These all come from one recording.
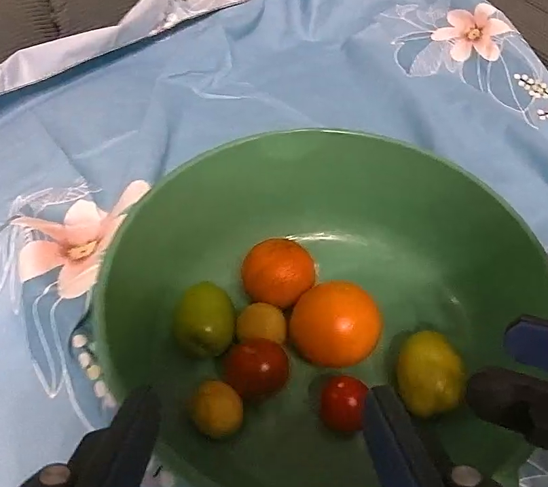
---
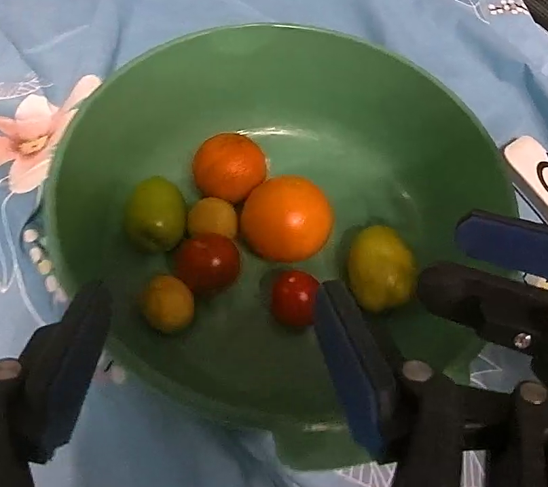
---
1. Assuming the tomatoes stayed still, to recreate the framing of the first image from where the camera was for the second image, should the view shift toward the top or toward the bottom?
toward the top
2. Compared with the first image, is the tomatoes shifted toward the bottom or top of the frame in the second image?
top
